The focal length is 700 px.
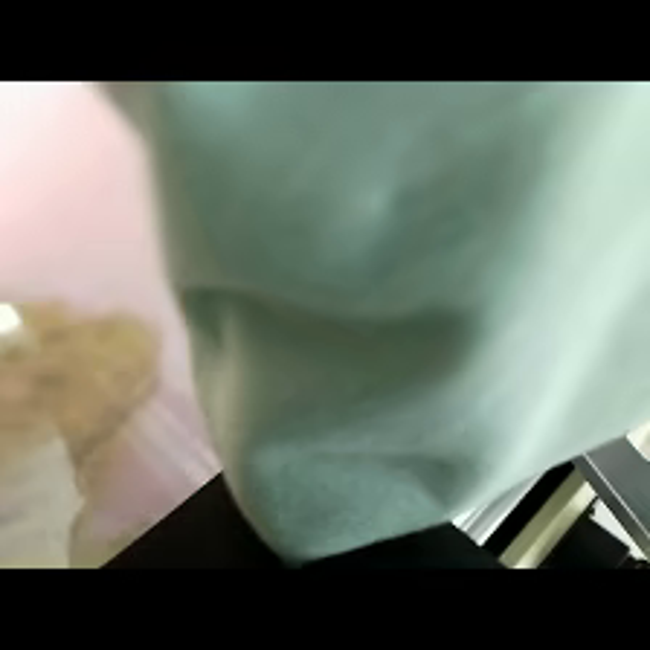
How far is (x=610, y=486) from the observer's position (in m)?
0.39

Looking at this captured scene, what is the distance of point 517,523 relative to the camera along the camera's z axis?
24.24 inches

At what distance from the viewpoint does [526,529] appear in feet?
1.99

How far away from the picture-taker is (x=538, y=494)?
0.63m
